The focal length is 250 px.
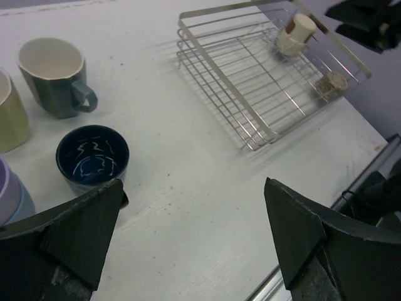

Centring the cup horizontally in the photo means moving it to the right.
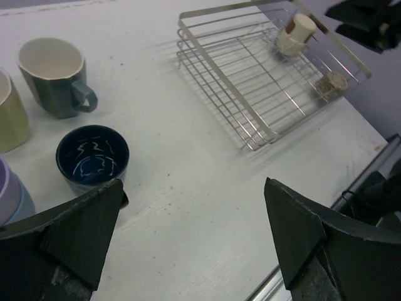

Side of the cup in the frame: left.
